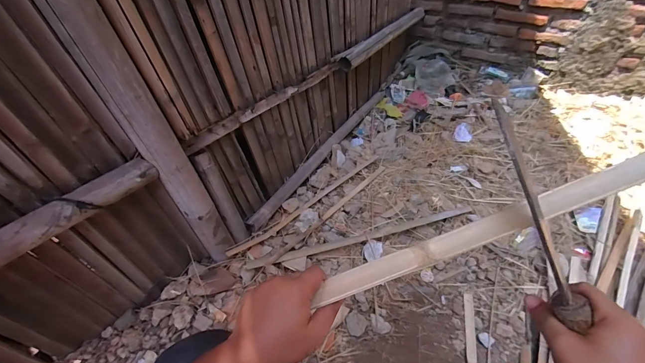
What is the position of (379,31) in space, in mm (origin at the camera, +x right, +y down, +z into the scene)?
(241, -630, 1296)

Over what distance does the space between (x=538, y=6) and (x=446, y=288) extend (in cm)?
129.4

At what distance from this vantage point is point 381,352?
76.2 cm

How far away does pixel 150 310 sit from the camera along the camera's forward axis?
80.3 centimetres

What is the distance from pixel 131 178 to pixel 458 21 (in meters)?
1.611

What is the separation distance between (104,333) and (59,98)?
0.550 metres

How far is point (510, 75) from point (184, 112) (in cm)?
151.3

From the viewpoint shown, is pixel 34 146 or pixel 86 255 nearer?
pixel 34 146

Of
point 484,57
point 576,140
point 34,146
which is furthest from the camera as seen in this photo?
point 484,57

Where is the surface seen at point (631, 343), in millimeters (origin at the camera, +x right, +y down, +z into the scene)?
(269, 140, 267)

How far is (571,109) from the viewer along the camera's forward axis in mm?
1329

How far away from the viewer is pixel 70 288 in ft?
2.207

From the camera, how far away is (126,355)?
28.51 inches

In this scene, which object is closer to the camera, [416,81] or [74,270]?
[74,270]

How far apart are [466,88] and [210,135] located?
1260 millimetres

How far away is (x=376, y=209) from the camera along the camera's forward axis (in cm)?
103.8

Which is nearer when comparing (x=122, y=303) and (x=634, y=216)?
(x=122, y=303)

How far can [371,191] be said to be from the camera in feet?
3.565

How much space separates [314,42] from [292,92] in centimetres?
19.5

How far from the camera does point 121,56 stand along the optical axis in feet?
1.735

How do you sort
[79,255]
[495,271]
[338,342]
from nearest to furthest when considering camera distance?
1. [79,255]
2. [338,342]
3. [495,271]

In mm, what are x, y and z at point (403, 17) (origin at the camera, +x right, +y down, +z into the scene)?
(378, -768, 1446)

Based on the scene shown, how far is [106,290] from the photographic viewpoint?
0.738m
